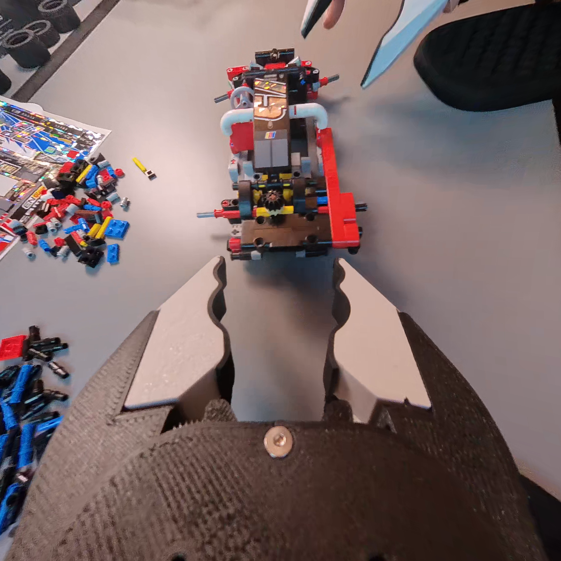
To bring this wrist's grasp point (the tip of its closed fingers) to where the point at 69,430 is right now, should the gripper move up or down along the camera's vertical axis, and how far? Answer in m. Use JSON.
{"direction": "down", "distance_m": 0.050}

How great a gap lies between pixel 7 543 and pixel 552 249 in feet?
1.344

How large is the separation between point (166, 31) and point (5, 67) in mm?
226

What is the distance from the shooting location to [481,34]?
0.246m

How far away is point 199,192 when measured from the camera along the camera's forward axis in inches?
8.82

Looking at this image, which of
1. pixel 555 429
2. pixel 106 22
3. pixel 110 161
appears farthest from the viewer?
pixel 106 22

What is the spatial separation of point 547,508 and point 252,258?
7.92 inches

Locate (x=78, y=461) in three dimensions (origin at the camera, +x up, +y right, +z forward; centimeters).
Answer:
(-3.9, -4.3, 5.0)

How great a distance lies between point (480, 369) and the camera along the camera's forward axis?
0.508 feet

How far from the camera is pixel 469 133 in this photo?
22.7 cm

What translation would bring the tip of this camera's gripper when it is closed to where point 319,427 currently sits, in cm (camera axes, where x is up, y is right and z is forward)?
(-4.7, 0.9, -10.0)

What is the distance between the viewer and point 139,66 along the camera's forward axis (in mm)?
304

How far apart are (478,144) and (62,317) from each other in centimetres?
39.3

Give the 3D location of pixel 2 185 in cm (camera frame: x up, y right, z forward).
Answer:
(9.5, -28.0, 23.7)

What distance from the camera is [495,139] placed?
222 mm

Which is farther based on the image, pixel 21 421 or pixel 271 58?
pixel 271 58

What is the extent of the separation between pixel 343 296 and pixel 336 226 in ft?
0.199

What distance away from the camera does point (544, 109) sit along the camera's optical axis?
23.0cm

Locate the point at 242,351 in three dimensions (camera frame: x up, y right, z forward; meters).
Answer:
(-0.051, -0.027, 0.169)

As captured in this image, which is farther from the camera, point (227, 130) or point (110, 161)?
point (110, 161)

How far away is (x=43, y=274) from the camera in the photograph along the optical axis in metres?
0.202

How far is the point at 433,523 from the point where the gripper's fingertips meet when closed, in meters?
0.128

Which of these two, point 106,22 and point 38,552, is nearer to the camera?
point 38,552

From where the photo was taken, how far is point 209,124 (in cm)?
25.7

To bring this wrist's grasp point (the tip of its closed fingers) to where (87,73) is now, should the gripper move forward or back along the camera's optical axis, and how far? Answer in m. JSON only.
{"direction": "forward", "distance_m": 0.153}

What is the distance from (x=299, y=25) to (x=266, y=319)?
0.394 m

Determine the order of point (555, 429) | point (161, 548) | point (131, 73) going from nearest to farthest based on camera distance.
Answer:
point (161, 548), point (555, 429), point (131, 73)
